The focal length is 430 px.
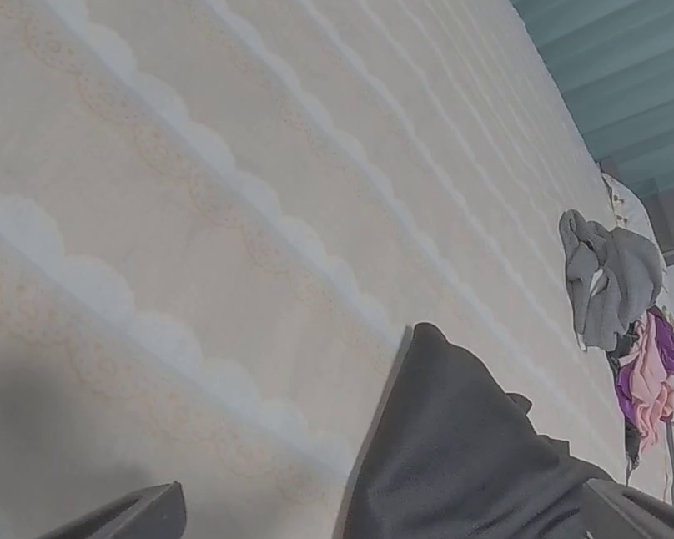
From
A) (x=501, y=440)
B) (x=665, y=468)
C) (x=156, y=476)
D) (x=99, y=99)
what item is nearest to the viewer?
(x=156, y=476)

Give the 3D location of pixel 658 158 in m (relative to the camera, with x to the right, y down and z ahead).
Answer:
(1.299, -0.471, 1.458)

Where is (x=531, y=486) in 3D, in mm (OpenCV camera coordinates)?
(125, 142, 245)

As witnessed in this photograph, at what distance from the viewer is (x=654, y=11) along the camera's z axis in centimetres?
109.5

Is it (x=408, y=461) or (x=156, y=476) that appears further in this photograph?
(x=408, y=461)

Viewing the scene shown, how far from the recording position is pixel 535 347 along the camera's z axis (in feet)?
1.26

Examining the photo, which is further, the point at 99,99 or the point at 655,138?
the point at 655,138

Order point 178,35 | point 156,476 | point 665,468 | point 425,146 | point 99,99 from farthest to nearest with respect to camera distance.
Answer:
point 665,468 → point 425,146 → point 178,35 → point 99,99 → point 156,476

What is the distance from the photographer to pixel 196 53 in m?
0.18

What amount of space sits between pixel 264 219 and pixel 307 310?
45mm

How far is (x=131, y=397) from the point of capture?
127mm

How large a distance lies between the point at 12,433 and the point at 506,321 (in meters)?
0.34

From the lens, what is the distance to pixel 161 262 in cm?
14.9

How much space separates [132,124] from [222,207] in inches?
1.87

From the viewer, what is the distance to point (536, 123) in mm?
689

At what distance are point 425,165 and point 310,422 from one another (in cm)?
21.1

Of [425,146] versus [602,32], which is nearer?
[425,146]

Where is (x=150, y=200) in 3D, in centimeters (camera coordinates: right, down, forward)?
(-6.8, -2.5, 15.2)

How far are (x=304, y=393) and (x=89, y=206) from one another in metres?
0.11

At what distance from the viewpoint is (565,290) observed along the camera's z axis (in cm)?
51.6

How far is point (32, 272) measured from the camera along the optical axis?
0.379ft

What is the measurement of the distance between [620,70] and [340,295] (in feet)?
5.43

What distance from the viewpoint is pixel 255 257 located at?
0.18m
